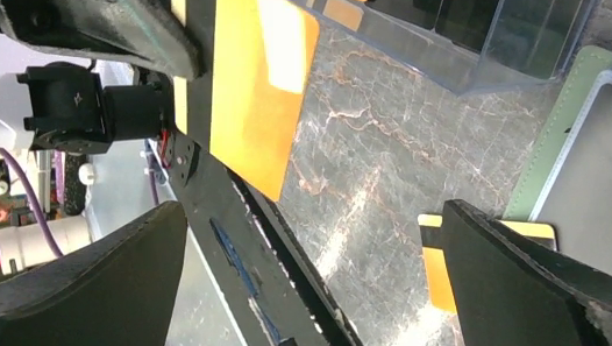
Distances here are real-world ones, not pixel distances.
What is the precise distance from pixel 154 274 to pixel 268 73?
2.60 inches

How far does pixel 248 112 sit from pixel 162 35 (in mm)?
37

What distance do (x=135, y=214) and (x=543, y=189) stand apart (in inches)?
25.30

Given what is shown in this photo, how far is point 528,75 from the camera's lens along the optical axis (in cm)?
21.3

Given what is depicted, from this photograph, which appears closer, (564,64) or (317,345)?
(564,64)

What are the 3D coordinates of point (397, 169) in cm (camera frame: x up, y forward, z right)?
(0.2, 29.7, 5.4)

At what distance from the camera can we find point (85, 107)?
51.1 centimetres

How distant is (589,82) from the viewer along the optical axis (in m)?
0.20

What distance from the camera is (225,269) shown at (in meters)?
0.51

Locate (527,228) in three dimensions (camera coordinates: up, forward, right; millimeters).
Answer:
(-25, 223, 99)

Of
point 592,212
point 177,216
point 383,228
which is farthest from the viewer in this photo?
point 383,228

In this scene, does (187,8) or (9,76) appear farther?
(9,76)

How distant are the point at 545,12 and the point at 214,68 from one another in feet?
0.46

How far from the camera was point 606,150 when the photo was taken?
0.20 m

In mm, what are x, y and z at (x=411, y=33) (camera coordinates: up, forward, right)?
(77, 274, 58)

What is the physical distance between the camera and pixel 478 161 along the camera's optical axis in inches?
9.81

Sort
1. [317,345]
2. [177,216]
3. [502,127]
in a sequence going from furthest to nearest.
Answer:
[317,345] → [502,127] → [177,216]

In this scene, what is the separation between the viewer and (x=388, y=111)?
297 mm

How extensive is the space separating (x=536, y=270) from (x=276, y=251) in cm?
34.9

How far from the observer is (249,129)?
172 mm

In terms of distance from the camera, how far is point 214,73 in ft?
0.55

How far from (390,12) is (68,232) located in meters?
0.93

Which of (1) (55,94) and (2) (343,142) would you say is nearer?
(2) (343,142)
